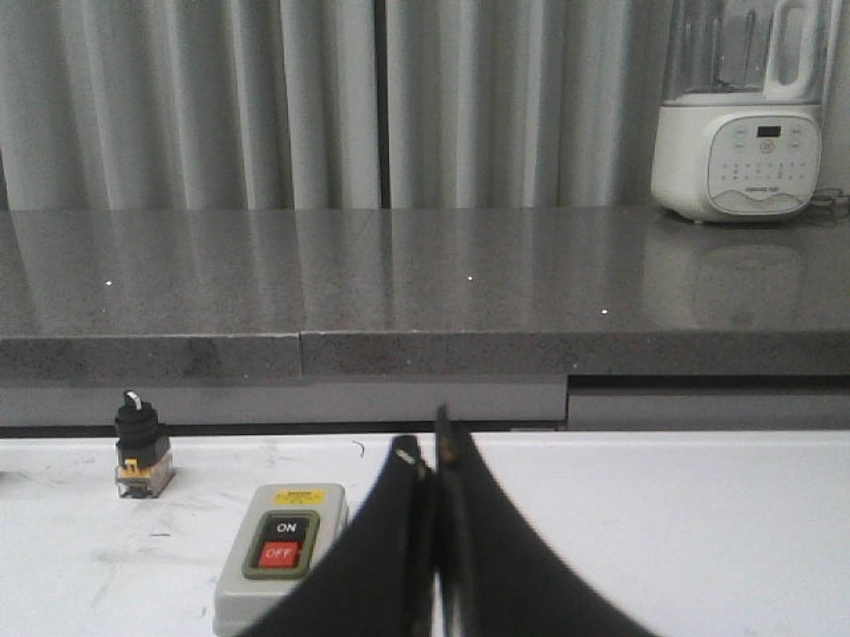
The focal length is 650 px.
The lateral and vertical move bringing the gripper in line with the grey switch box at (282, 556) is 7.6 centimetres left and 17.2 centimetres down.
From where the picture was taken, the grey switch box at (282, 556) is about 34.1 centimetres away.
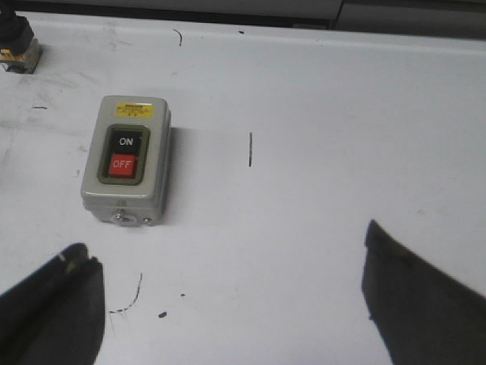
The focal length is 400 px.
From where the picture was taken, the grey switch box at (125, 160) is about 30.6 centimetres away.
